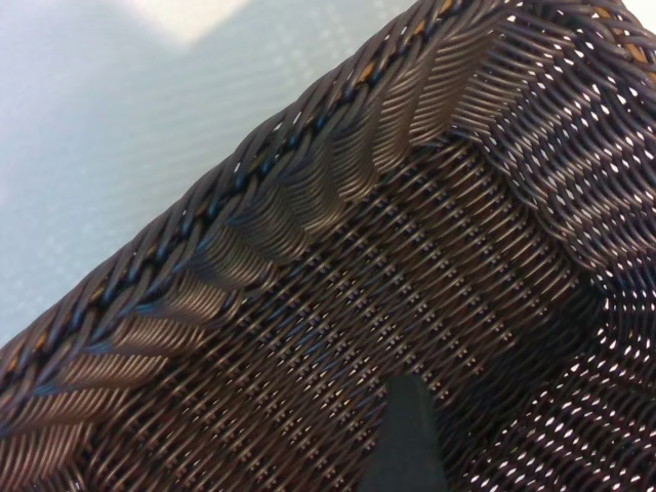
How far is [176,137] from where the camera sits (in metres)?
0.252

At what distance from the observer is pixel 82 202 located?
24.5cm

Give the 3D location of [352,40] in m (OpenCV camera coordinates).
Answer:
(0.009, -0.095, 0.262)

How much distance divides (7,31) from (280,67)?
0.402 feet

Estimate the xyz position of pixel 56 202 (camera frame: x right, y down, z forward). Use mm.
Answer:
(-126, -14, 243)

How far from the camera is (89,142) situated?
9.70 inches

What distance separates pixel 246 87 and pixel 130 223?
0.085 m

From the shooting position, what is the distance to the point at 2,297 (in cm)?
23.9

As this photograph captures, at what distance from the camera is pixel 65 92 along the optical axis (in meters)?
0.241

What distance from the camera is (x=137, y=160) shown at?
249 millimetres

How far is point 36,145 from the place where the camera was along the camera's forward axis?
0.243 meters

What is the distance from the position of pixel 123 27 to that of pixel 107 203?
8.1 centimetres

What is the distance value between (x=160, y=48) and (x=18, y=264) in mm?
117

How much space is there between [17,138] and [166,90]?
6.9 cm

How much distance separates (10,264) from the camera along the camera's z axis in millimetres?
239

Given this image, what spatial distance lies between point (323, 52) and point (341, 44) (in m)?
0.010

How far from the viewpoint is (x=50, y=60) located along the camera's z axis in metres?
0.239

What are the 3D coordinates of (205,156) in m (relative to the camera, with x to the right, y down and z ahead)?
(-0.062, -0.036, 0.254)
